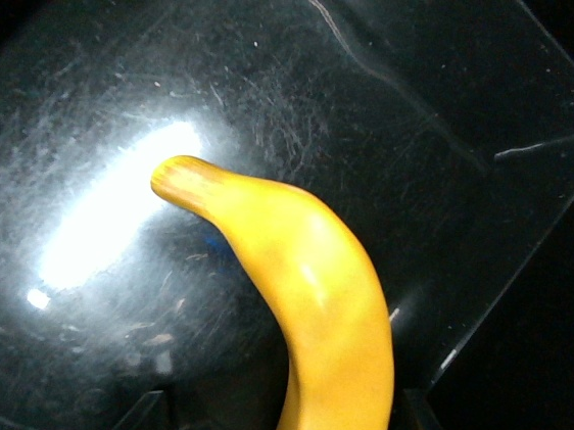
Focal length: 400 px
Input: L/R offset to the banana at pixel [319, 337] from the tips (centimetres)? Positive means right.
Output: 1.3
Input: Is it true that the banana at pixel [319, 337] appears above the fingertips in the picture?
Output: yes
